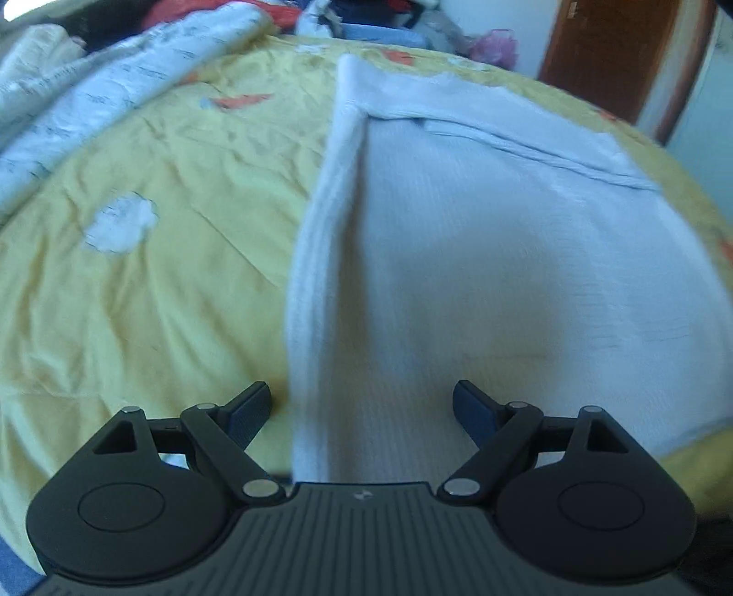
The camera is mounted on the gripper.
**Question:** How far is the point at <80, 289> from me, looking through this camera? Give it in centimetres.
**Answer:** 16 centimetres

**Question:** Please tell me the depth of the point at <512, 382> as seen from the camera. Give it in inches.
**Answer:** 6 inches

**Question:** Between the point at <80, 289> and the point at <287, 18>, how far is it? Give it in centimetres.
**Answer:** 88 centimetres

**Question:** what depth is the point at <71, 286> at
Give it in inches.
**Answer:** 6 inches

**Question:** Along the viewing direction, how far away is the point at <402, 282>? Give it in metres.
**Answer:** 0.18 metres

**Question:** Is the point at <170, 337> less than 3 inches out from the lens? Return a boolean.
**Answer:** false

